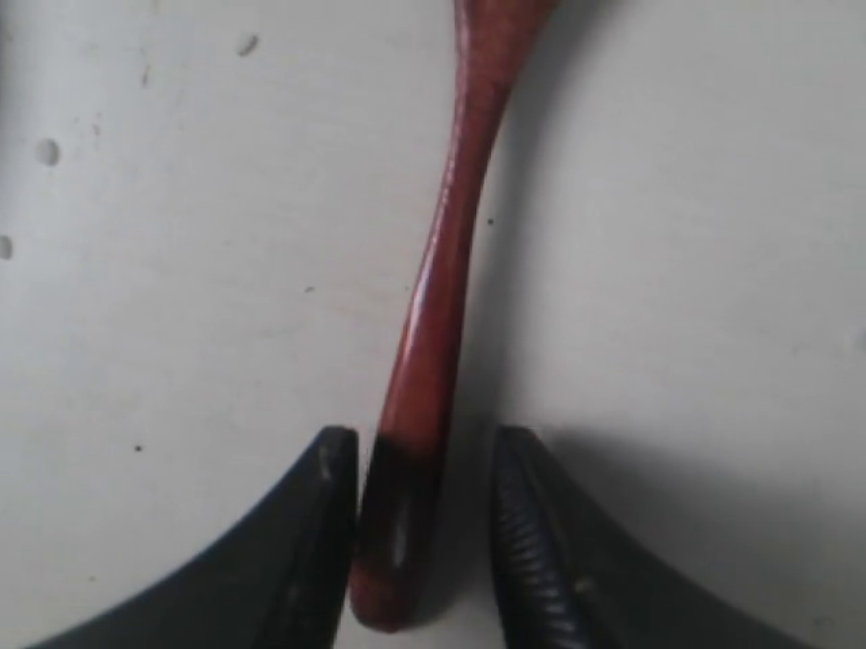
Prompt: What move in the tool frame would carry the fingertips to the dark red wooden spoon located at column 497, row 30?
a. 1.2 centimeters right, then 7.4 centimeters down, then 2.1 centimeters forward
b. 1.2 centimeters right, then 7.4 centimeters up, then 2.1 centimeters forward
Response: b

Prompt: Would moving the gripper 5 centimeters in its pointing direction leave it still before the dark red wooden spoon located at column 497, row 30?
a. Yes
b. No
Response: b

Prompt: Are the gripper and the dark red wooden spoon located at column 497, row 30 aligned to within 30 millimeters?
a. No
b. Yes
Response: a

